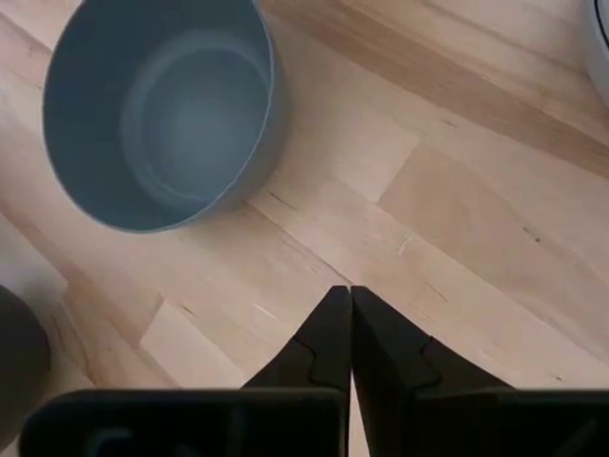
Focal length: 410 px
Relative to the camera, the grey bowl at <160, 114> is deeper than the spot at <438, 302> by 3 inches.
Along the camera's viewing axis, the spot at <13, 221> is 14 inches out.
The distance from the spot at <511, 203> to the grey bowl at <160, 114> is 10 inches.
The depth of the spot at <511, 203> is 9 inches.
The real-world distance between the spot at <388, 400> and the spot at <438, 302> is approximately 7 inches.
